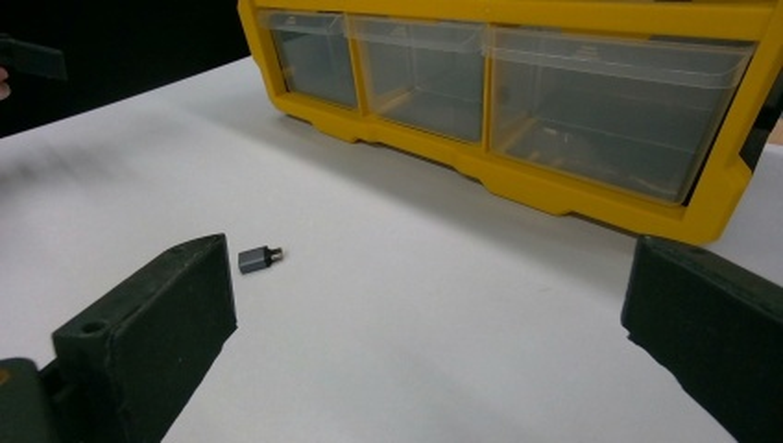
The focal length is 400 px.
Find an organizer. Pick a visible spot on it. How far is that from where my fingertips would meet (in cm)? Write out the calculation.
Where the fingertips would meet: pixel (422, 244), depth ≈ 11.2 cm
Organizer: pixel (586, 102), depth ≈ 20.9 cm
Forward = object depth - fingertip depth = 20.9 - 11.2 = 9.7 cm
Right of the fingertips ≈ 9.3 cm
Down from the fingertips ≈ -6.9 cm
Total distance = sqrt(forward^2 + right^2 + down^2) = sqrt(9.7^2 + 9.3^2 + (-6.9)^2) = 15.1 cm
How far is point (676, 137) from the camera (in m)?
0.189
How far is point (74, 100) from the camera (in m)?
0.557
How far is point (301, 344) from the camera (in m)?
0.197
